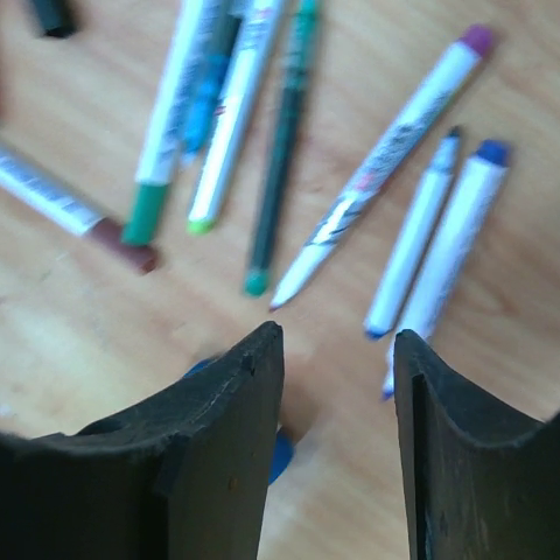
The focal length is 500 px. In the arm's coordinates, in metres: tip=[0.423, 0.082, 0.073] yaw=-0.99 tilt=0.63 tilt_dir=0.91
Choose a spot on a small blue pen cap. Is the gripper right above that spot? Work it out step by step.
Small blue pen cap: pixel (494, 151)
Spot straight below the gripper: (376, 282)
Error right in the image ≈ 0.043 m
Error up in the image ≈ 0.052 m
Image right, in the arm's axes = (cos(yaw), sin(yaw)) = (cos(-0.99), sin(-0.99)) = (0.549, -0.836)
Image up, in the arm's axes = (-sin(yaw), cos(yaw)) = (0.836, 0.549)
Move = error right × image right + error up × image up = 0.043 × (0.549, -0.836) + 0.052 × (0.836, 0.549) = (0.067, -0.007) m
Target = tip + move = (0.423, 0.082) + (0.067, -0.007) = (0.490, 0.075) m
Length of the move = √(0.067² + (-0.007)²) = 0.067 m
Lined up (within 0.02 m)? 0.067 ≥ 0.02, so no
